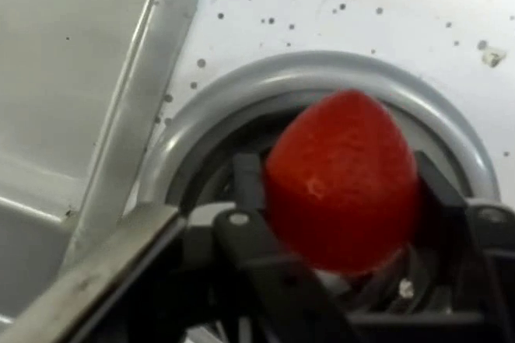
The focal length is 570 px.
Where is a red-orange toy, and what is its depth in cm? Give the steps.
Position in the image: (341, 182)
Edges: (275, 142), (415, 229)
Span in pixels = √((415 - 275)² + (229 - 142)²) = 165 px
True span ≈ 4.5 cm
Distance = focal length · true span / span in pixels = 570 · 4.5 / 165 = 15.5 cm
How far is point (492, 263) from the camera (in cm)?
10.2
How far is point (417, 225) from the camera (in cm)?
15.4
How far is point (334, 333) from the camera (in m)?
0.081
